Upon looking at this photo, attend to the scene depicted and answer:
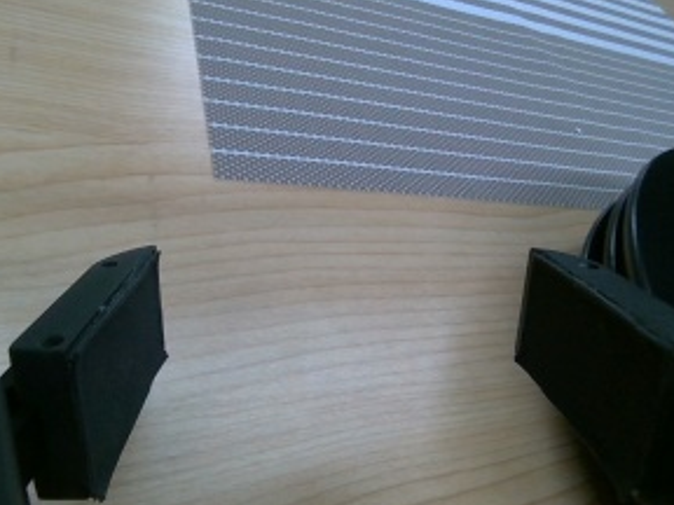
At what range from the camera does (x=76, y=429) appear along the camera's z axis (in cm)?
6.4

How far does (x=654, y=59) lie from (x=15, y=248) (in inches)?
17.76

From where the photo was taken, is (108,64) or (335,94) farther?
(335,94)

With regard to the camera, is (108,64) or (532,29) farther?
(532,29)

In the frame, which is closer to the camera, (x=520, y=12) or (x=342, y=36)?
(x=342, y=36)

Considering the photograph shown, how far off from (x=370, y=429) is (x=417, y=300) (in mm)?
49

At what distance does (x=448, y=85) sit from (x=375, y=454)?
19.0 centimetres

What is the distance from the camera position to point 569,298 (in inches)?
3.48

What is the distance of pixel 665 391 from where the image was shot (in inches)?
2.75

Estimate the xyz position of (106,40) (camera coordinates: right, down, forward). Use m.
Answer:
(-0.086, -0.079, 0.181)

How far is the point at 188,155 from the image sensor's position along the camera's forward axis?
16.7 centimetres

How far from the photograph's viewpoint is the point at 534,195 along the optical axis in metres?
0.23

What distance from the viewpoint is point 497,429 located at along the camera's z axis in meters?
0.16

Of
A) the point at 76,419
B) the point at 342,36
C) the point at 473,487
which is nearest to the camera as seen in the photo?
the point at 76,419

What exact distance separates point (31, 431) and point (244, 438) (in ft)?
0.22

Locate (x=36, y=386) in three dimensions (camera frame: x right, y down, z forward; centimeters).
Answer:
(-3.9, 1.7, 6.3)

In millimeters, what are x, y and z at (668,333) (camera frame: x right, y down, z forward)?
(45, 11, 72)

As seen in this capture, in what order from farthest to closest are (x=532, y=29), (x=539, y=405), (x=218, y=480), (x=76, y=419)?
1. (x=532, y=29)
2. (x=539, y=405)
3. (x=218, y=480)
4. (x=76, y=419)

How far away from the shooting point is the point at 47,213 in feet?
0.44

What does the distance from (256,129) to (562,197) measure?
146 mm

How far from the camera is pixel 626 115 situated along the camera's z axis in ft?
1.06

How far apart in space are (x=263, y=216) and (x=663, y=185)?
157mm

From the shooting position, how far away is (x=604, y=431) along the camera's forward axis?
0.08 meters
